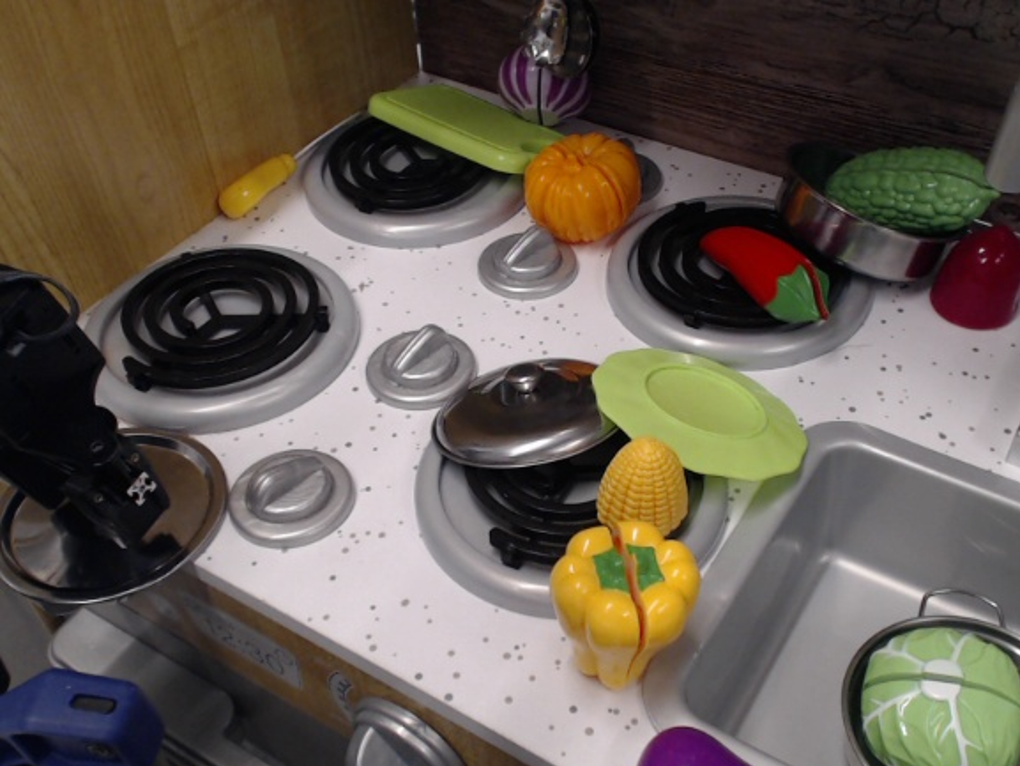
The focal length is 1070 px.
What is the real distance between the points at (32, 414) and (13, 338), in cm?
3.1
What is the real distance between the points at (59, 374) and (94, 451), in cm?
3.6
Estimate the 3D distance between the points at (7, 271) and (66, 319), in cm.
2.5
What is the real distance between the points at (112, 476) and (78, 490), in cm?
1.3
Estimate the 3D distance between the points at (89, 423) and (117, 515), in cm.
4.0
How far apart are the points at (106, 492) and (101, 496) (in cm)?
0.3
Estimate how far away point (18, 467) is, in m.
0.443
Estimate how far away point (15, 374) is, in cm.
38.4
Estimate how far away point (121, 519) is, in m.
0.418
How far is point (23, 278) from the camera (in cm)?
38.5
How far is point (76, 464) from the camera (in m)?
0.411
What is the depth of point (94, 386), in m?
0.410
